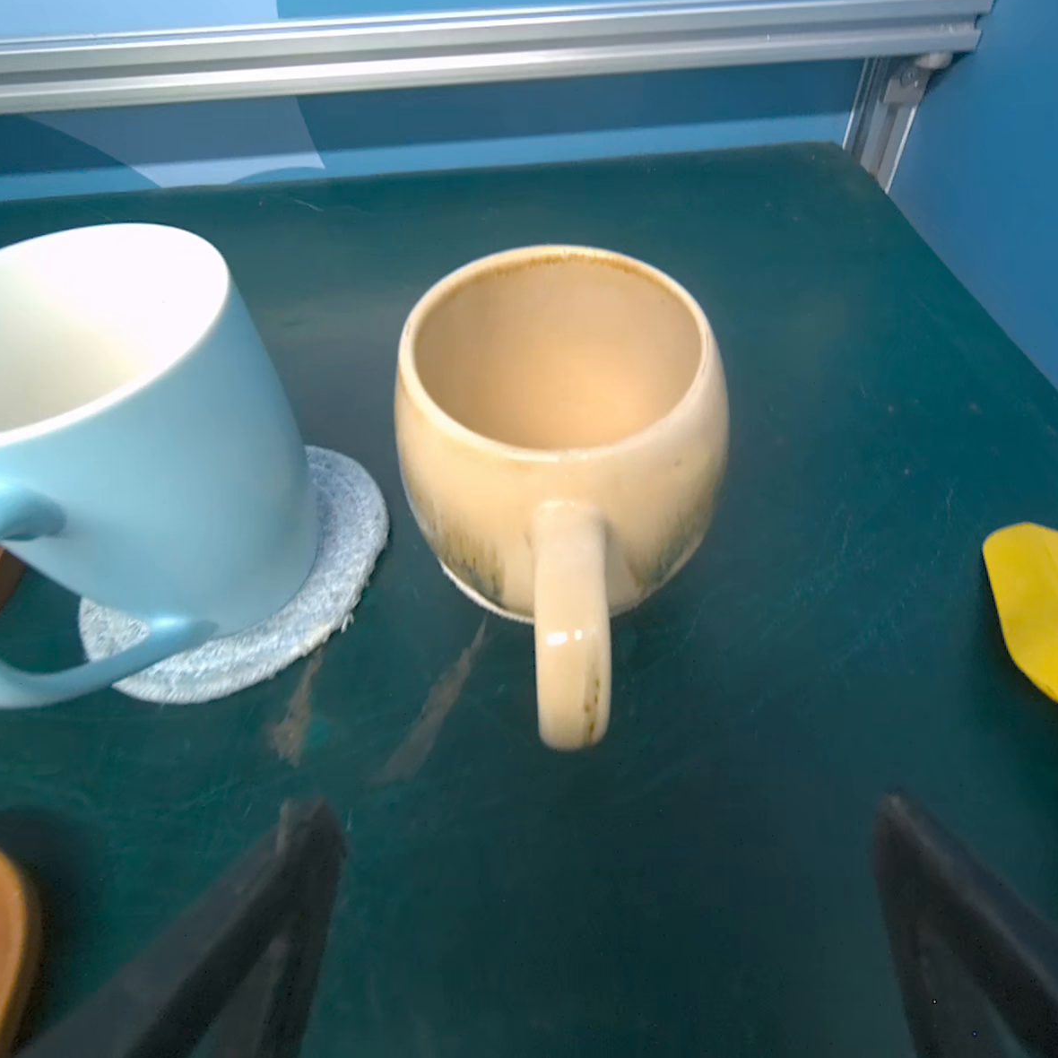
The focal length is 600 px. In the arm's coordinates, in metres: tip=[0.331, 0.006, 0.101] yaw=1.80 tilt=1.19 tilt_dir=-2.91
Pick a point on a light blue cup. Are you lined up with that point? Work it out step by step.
Light blue cup: at (68, 385)
Going straight down, the gripper lands at: (585, 925)
Gap right in the image ≈ -0.153 m
Gap up in the image ≈ 0.118 m
Image right, in the arm's axes = (cos(yaw), sin(yaw)) = (cos(1.80), sin(1.80)) = (-0.227, 0.974)
Image up, in the arm's axes = (-sin(yaw), cos(yaw)) = (-0.974, -0.227)
Move = gap right × image right + gap up × image up = -0.153 × (-0.227, 0.974) + 0.118 × (-0.974, -0.227) = (-0.080, -0.176) m
Goal = tip + move = (0.331, 0.006) + (-0.080, -0.176) = (0.251, -0.170) m
Length of the move = √((-0.080)² + (-0.176)²) = 0.193 m
Lined up (within 0.02 m)? 0.193 ≥ 0.02, so no
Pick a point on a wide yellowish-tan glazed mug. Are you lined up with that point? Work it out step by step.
Wide yellowish-tan glazed mug: at (559, 388)
Going straight down, the gripper lands at: (585, 925)
Gap right in the image ≈ -0.008 m
Gap up in the image ≈ 0.148 m
Image right, in the arm's axes = (cos(yaw), sin(yaw)) = (cos(1.80), sin(1.80)) = (-0.227, 0.974)
Image up, in the arm's axes = (-sin(yaw), cos(yaw)) = (-0.974, -0.227)
Move = gap right × image right + gap up × image up = -0.008 × (-0.227, 0.974) + 0.148 × (-0.974, -0.227) = (-0.142, -0.041) m
Goal = tip + move = (0.331, 0.006) + (-0.142, -0.041) = (0.189, -0.035) m
Length of the move = √((-0.142)² + (-0.041)²) = 0.148 m
Lined up (within 0.02 m)? 0.148 ≥ 0.02, so no
